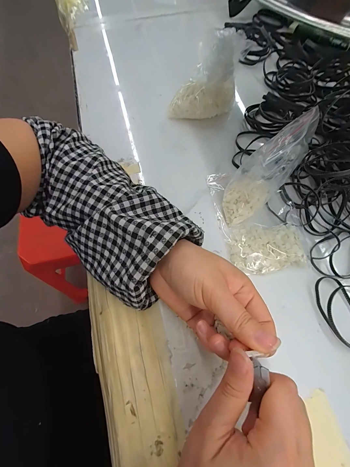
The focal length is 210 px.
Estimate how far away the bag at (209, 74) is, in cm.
30.7
